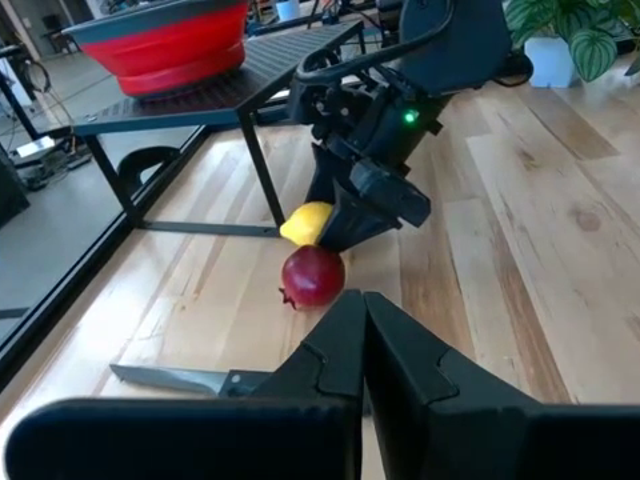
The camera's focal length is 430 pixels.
Do you think point (616,372) or point (139,272) is closer to the camera? Reply in plain English.
Point (616,372), it seems.
Looking at this photo, what's the depth of point (287,214)? Reply in plain English.
It's 48.0 centimetres away.
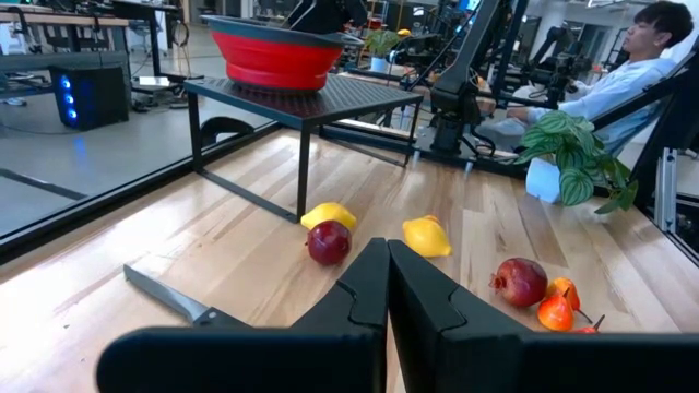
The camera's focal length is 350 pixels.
Do you think point (164,134) or point (356,356) is closer to the camera? Reply in plain English.
Point (356,356), it seems.
Looking at this photo, what's the depth of point (627,190)? Reply in plain English.
It's 58.2 centimetres away.
